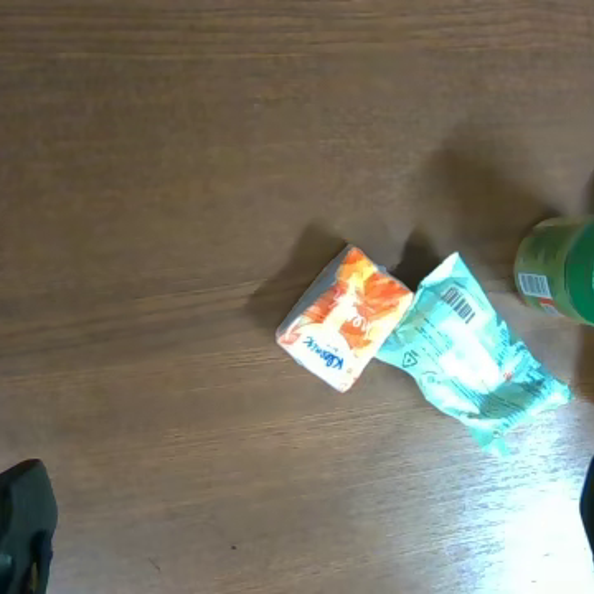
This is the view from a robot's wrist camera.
Prompt: Turning the image 90 degrees clockwise, in which half would the barcode seen at 530,281 land, top or bottom?
Response: Bottom.

Prompt: Pushing the barcode seen at 530,281 in a straight line until it touches the orange pack seen at 350,307: which way does the barcode seen at 530,281 travel in the camera's view, left or right?
Response: Left.

